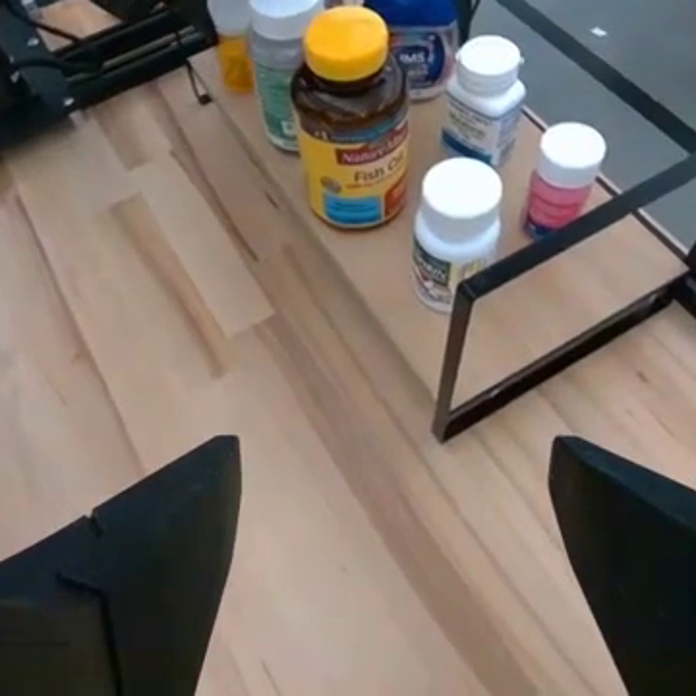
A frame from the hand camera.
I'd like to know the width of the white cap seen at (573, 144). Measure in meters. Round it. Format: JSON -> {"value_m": 0.04}
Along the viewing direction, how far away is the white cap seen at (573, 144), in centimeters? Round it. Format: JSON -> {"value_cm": 38}
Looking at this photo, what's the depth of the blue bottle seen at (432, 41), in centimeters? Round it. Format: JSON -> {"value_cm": 46}
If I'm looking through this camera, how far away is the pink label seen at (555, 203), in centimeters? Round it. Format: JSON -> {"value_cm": 40}
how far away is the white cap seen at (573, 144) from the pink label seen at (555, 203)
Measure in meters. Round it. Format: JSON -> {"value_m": 0.04}
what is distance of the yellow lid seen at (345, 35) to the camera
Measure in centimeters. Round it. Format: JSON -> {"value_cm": 35}
